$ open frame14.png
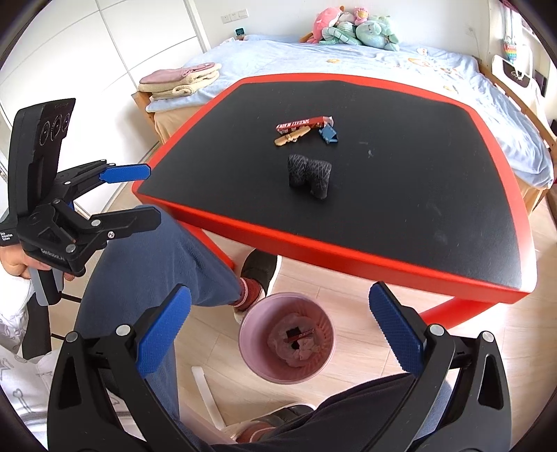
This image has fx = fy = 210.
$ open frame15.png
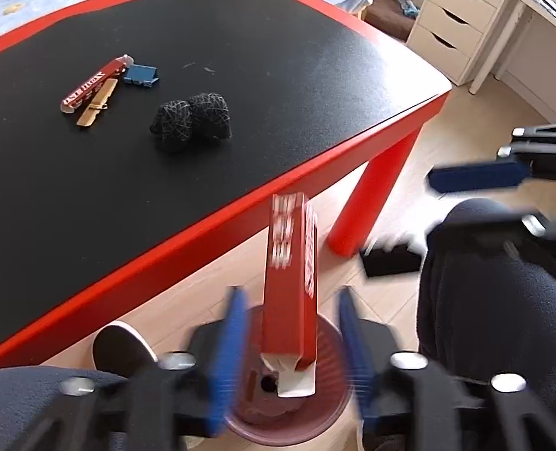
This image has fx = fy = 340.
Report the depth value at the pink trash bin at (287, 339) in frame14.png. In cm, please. 55.8
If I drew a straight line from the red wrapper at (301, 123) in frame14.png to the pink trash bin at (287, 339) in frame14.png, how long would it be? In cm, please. 54.8
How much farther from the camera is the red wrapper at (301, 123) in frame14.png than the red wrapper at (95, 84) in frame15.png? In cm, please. 5.1
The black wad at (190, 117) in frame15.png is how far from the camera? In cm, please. 23.8
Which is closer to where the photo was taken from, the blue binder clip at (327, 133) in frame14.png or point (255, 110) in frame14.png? blue binder clip at (327, 133) in frame14.png
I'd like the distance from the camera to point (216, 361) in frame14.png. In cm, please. 56.9
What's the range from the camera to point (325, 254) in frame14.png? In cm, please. 21.8
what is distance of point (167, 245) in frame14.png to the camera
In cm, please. 26.9
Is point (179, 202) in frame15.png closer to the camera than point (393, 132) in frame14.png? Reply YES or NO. YES
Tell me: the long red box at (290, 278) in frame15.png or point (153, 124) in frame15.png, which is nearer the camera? long red box at (290, 278) in frame15.png
